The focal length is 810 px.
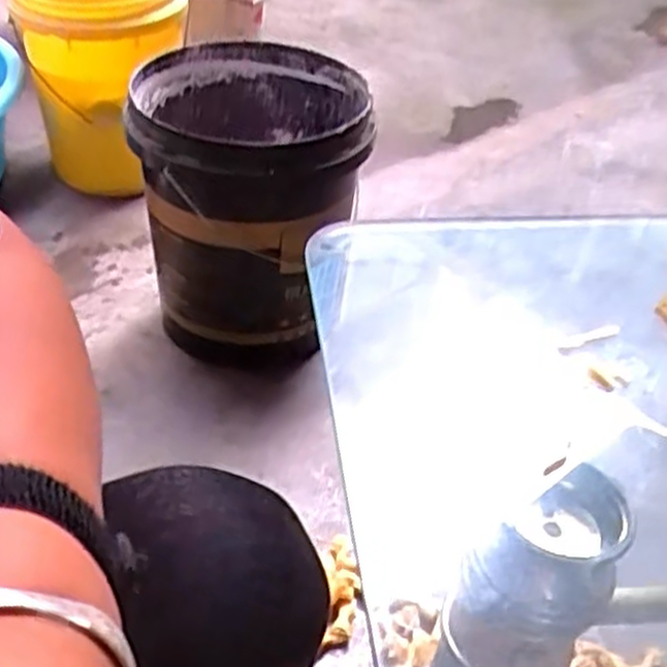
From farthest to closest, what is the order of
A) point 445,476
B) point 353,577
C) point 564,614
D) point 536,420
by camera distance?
1. point 353,577
2. point 445,476
3. point 536,420
4. point 564,614

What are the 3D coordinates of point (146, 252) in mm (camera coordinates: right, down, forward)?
(-307, -133, 1321)

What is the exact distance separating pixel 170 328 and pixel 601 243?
2.092ft

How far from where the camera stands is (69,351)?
0.284 meters

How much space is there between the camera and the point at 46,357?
0.892 feet

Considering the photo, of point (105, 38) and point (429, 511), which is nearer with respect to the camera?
point (429, 511)

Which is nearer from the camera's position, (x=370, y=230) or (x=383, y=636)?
(x=370, y=230)

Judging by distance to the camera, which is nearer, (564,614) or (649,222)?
(564,614)

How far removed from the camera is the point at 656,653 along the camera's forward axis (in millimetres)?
822

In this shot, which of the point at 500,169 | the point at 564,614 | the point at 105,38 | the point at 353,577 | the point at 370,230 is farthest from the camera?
the point at 500,169

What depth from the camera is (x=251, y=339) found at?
1050mm

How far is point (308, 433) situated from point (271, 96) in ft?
1.428

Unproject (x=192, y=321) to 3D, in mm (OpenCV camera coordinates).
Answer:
(-183, -15, 1046)

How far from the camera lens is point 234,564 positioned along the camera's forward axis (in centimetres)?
37.5

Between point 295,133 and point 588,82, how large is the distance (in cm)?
124.4

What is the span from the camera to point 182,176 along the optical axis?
0.867 metres

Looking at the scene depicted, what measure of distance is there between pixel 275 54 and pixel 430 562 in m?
0.625

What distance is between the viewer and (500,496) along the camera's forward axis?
739mm

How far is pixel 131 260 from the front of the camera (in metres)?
1.334

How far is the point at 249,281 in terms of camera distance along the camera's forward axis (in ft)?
3.255

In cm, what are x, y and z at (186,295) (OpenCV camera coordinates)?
(-18.5, -4.7, 101.3)

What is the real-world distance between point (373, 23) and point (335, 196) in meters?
0.922

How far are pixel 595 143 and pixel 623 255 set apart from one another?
125.7 centimetres
